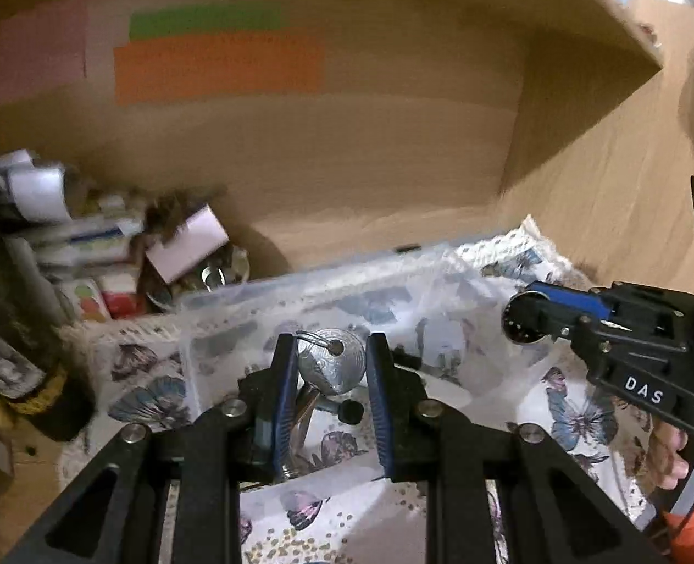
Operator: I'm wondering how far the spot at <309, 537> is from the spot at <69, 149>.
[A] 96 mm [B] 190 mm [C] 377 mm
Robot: C
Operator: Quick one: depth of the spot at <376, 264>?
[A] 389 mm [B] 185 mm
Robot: A
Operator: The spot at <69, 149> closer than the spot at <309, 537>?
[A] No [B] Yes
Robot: A
